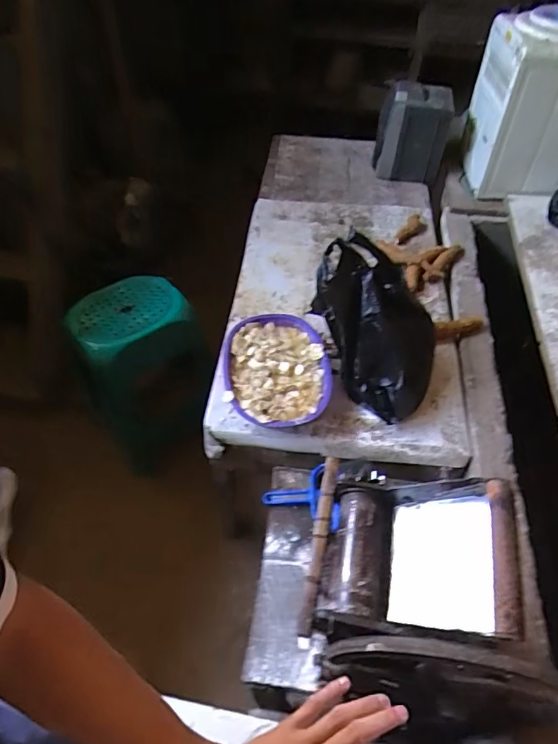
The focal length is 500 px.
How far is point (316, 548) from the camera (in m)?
0.625
